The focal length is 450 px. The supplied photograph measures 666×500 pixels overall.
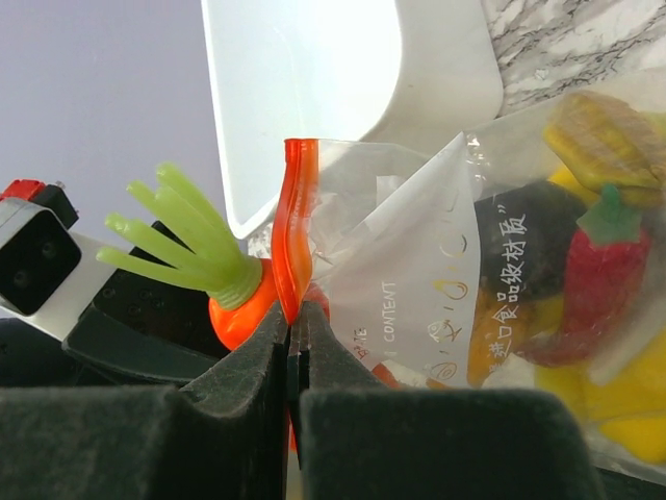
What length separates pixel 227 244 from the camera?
163 mm

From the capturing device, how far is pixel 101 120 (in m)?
0.765

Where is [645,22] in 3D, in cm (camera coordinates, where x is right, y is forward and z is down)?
(19.4, 28.5, -14.1)

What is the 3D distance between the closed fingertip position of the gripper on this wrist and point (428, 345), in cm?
5.7

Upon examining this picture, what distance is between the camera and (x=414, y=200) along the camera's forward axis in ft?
0.568

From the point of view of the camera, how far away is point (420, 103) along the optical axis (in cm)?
30.1

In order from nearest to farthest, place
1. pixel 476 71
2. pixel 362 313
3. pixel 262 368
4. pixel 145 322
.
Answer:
1. pixel 262 368
2. pixel 362 313
3. pixel 145 322
4. pixel 476 71

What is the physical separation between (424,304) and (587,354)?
0.360 ft

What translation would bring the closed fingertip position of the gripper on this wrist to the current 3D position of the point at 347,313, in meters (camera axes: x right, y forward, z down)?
(0.017, 0.012, 0.003)

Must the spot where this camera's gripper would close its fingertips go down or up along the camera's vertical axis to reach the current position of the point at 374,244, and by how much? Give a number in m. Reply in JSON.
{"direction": "up", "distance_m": 0.021}

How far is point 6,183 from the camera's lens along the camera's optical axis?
691mm

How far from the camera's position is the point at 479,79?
341 mm

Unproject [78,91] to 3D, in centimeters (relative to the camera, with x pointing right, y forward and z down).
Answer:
(-43.3, 74.8, -27.0)

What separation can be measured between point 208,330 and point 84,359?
0.213 feet

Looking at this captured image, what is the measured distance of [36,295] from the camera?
21.0 cm

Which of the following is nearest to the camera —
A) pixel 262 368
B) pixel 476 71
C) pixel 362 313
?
pixel 262 368

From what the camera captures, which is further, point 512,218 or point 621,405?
point 621,405

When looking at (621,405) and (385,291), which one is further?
(621,405)

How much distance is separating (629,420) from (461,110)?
22.6 centimetres

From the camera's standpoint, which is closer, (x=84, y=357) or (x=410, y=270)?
(x=410, y=270)

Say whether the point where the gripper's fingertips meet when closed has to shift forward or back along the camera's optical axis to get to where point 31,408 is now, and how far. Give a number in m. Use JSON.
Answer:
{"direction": "back", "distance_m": 0.117}

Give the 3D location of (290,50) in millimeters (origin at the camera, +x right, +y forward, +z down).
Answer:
(-57, 605, -268)

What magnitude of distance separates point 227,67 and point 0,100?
416 mm

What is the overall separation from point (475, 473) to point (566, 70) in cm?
36.6

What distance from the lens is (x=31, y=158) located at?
71.0 cm

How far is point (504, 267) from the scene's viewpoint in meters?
0.186

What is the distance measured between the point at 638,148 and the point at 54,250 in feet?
0.967
